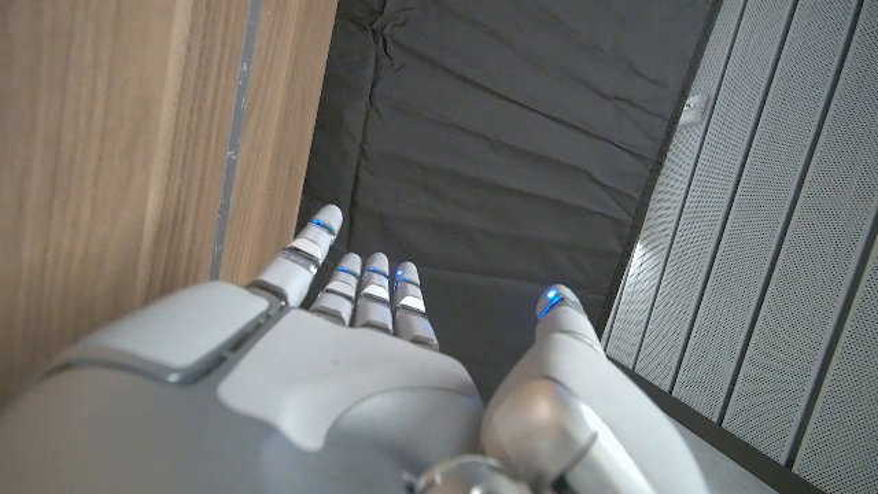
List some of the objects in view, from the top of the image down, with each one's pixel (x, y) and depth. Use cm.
wooden panel: [294, 36], 32.3 cm
perforated metal panel: [759, 40], 129.3 cm
black fabric sheet: [506, 151], 70.0 cm
perforated metal panel: [740, 253], 121.4 cm
perforated metal panel: [638, 291], 160.0 cm

